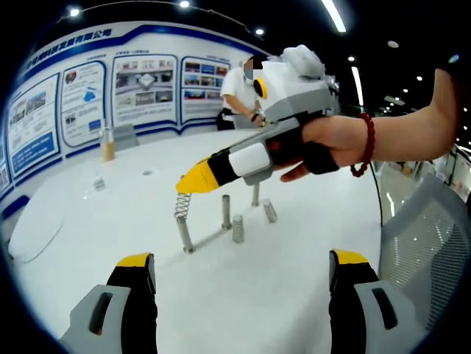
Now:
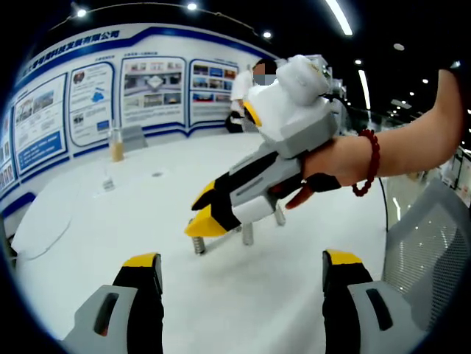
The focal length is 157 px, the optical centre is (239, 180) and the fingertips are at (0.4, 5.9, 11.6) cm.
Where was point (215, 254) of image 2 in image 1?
[206, 252]
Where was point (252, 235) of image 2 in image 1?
[242, 233]
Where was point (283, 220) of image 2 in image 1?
[275, 217]
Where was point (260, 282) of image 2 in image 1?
[253, 279]
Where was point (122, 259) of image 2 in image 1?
[115, 260]
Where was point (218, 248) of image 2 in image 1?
[209, 246]
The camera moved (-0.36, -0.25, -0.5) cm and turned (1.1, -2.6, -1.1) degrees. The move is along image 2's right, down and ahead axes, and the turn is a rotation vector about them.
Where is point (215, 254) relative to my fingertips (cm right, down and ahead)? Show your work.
Same point in image 1: (206, 252)
Lens distortion: small
With the camera's turn undone = (206, 252) rotated by (-1.1, 2.6, 1.1) degrees = (212, 254)
Shift in x = 212 - 215 = -3 px, too small to triangulate
Depth ≈ 20.1 cm
Right of the camera ≈ -3.2 cm
Down from the camera ≈ 10.4 cm
From the fingertips = (right, down, depth) - fingertips = (-3.2, 10.4, 20.1) - (0.4, 5.9, 11.6) = (-3.6, 4.5, 8.5) cm
Between the fingers? no
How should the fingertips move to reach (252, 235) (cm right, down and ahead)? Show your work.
Same point in image 1: (242, 233)
Lens distortion: small
With the camera's turn undone = (242, 233) rotated by (-1.1, 2.6, 1.1) degrees = (248, 237)
Shift in x = 248 - 252 = -4 px, too small to triangulate
Depth ≈ 23.3 cm
Right of the camera ≈ 2.0 cm
Down from the camera ≈ 8.5 cm
From the fingertips = (right, down, depth) - fingertips = (2.0, 8.5, 23.3) - (0.4, 5.9, 11.6) = (1.6, 2.6, 11.7) cm
Between the fingers? no
